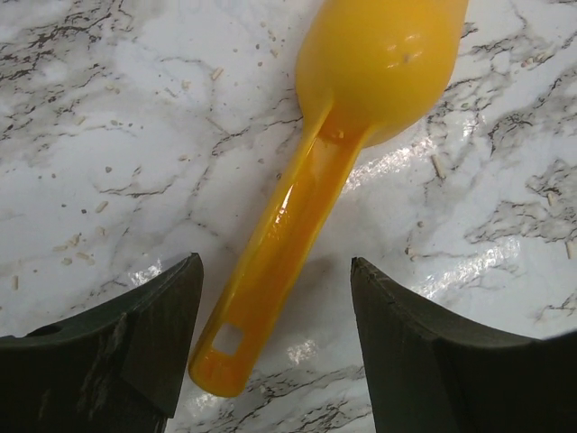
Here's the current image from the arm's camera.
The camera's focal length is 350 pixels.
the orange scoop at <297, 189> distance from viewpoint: 0.140 meters.
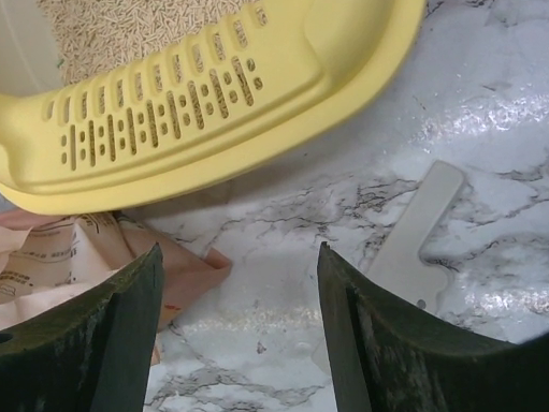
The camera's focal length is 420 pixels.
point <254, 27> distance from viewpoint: 0.190 meters.
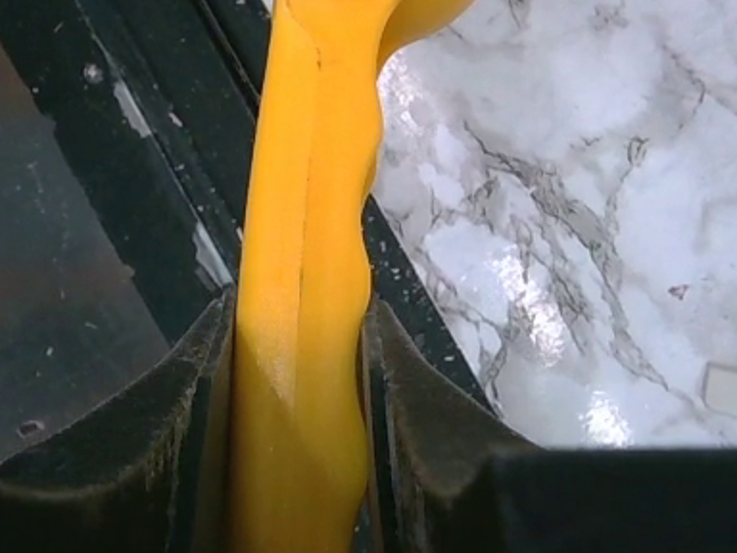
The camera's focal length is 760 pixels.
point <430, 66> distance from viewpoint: 0.368 meters.
